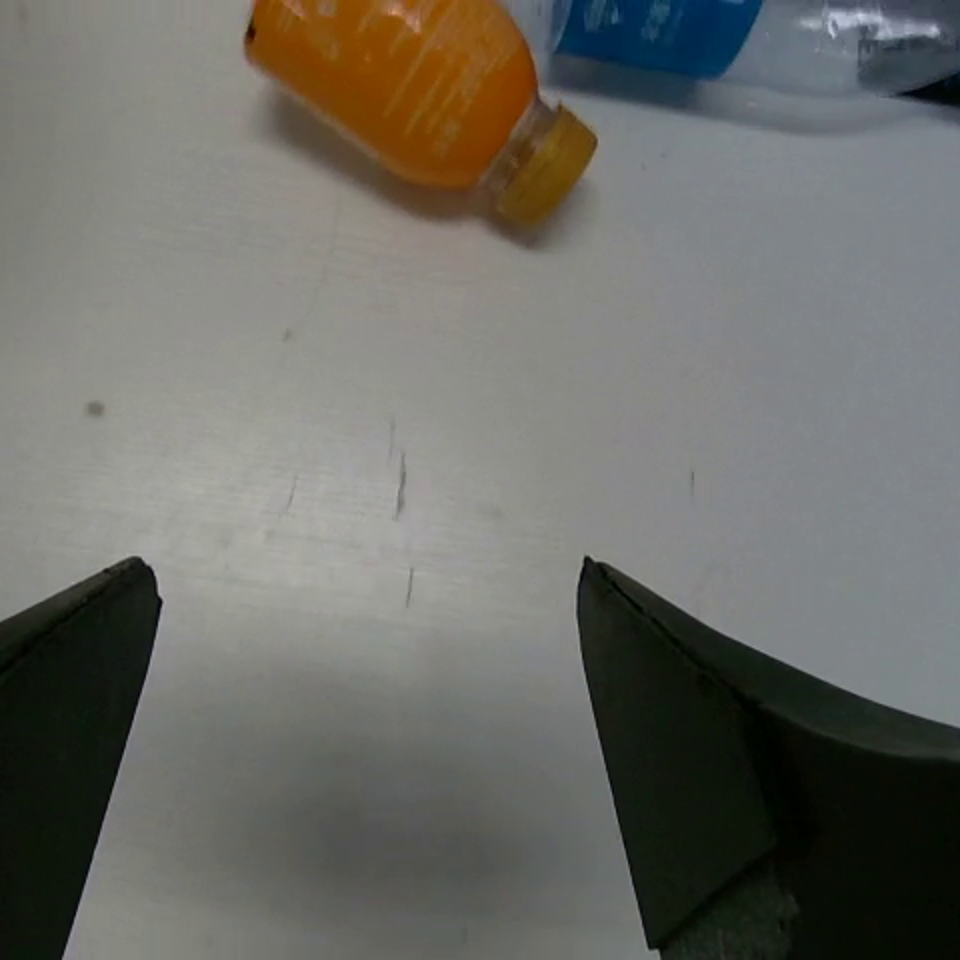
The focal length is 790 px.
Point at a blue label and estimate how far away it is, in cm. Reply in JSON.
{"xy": [693, 39], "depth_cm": 27.2}
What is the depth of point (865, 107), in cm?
31.5
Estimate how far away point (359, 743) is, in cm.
26.3
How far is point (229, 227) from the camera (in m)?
0.29
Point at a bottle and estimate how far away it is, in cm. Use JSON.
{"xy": [427, 81], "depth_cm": 24.3}
